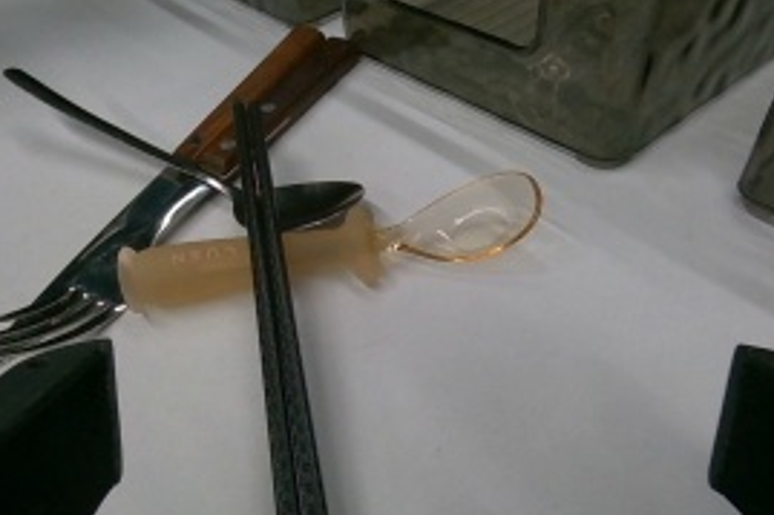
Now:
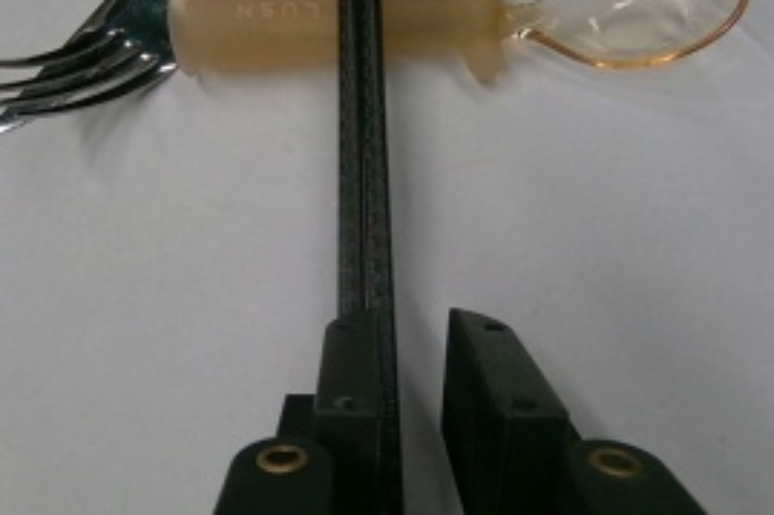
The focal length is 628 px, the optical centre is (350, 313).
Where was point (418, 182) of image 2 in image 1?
[330, 365]
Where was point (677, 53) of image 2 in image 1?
[505, 243]
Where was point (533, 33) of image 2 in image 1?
[402, 246]
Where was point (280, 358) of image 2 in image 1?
out of view
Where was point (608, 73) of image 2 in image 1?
[464, 266]
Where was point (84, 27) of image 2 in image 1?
[50, 287]
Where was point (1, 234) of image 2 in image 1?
out of view
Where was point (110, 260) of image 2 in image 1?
hidden
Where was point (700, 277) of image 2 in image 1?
[562, 400]
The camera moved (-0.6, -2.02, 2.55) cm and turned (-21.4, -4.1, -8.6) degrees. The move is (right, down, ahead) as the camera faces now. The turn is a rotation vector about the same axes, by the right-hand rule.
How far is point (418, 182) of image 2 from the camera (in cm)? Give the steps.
Same point in image 1: (330, 365)
Lens distortion: small
Corrected for the turn = (330, 365) rotated by (21.4, 4.1, 8.6) degrees = (386, 126)
Parallax in y = 126 - 182 = -56 px
Pixels from centre = 126 - 313 = -187 px
Depth = (focal length * move down - pixels from centre * move ahead) / parallax = (628 * (-2.02) - (-187) * 2.55) / (-56) = (-1268.56 - (-476.85)) / (-56) = -791.71 / (-56) = 14.1 cm
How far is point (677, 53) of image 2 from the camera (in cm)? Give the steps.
Same point in image 1: (505, 243)
Lens distortion: small
Corrected for the turn = (505, 243) rotated by (21.4, 4.1, 8.6) degrees = (604, 12)
Parallax in x = 604 - 677 = -73 px
Pixels from centre = 604 - 350 = 254 px
Depth = (focal length * move right - pixels from centre * move ahead) / parallax = (628 * (-0.6) - 254 * 2.55) / (-73) = (-376.8 - 647.7) / (-73) = -1024.5 / (-73) = 14.0 cm
